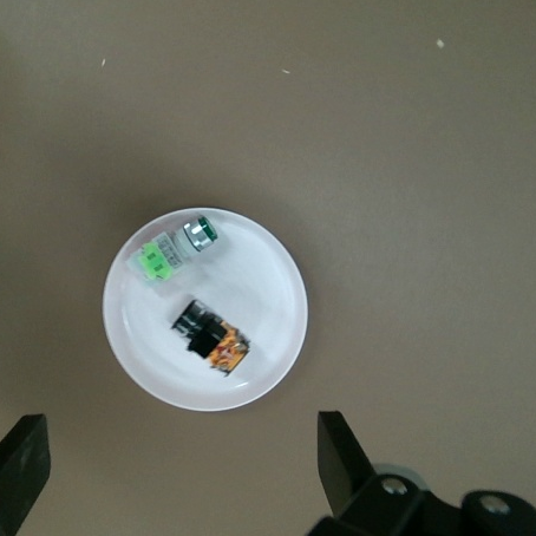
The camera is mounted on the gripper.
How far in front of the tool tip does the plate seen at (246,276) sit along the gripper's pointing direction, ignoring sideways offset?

It's 25.5 cm.

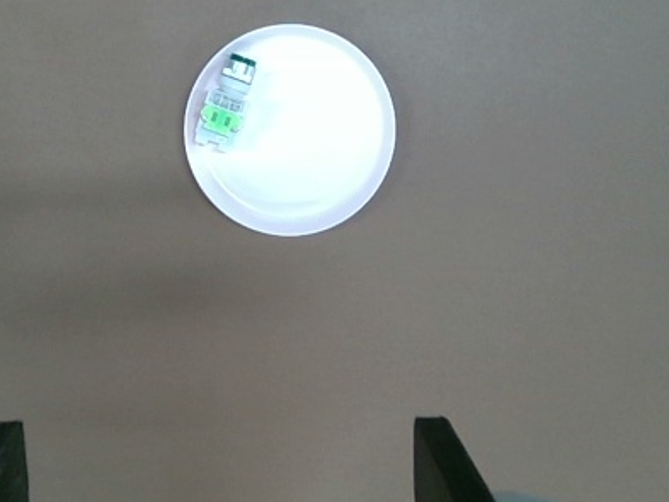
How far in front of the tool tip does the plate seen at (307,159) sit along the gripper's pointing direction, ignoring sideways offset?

It's 43.6 cm.

